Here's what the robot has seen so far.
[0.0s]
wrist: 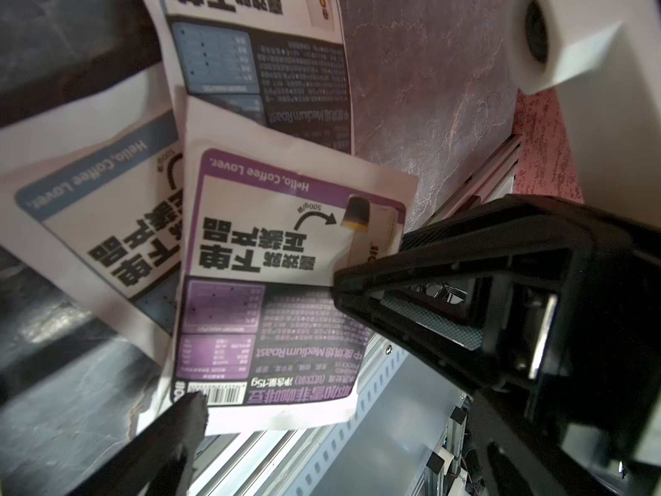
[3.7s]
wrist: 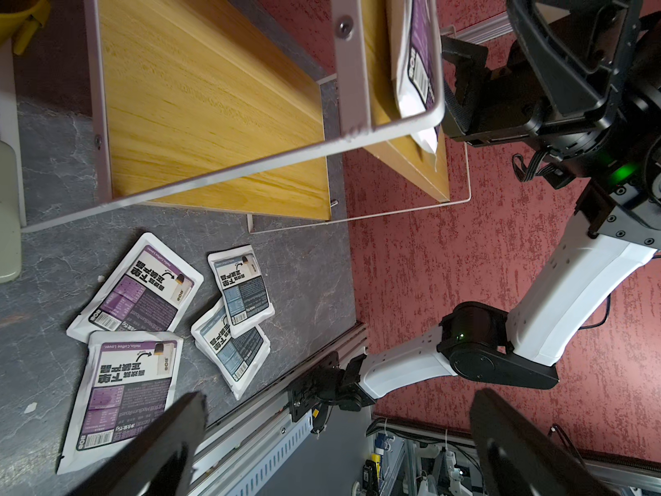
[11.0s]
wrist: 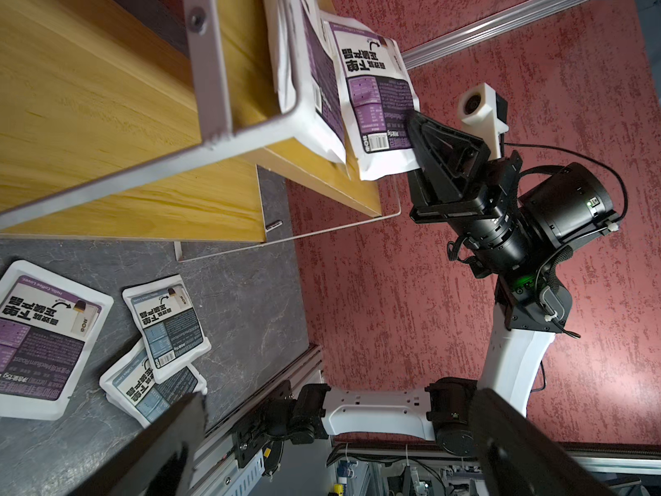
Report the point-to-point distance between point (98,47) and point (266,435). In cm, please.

58.8

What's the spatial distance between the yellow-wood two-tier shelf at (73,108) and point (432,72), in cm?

82.6

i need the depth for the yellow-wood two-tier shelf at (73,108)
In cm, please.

20.4

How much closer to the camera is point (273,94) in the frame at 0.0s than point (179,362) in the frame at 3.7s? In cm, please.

26.6

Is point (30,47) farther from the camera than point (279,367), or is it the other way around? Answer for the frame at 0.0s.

point (279,367)

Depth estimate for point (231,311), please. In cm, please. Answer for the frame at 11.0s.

55.5

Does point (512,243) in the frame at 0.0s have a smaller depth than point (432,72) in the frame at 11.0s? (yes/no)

yes

